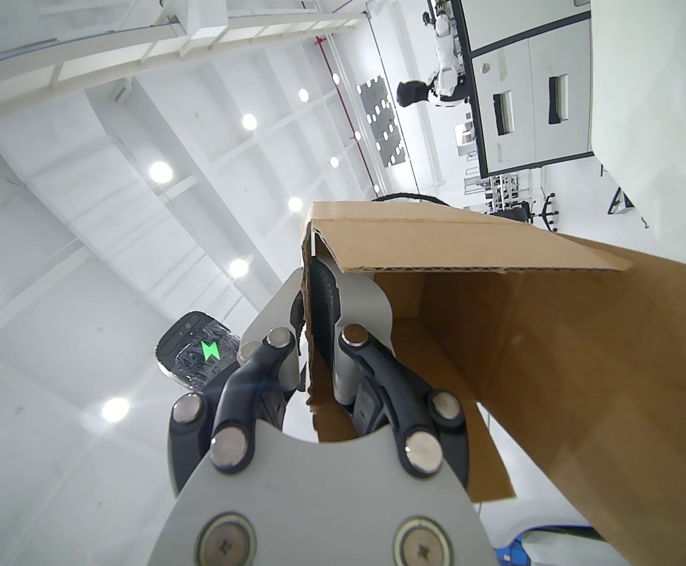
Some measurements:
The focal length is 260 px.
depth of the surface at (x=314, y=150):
5.97 metres.
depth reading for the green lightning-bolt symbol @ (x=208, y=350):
0.53 metres.
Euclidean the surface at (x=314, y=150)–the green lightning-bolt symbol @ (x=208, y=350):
6.26 metres.
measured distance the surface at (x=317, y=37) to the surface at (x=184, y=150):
5.73 metres.
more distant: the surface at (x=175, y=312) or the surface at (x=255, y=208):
The surface at (x=255, y=208).
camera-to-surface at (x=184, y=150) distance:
3.70 metres.
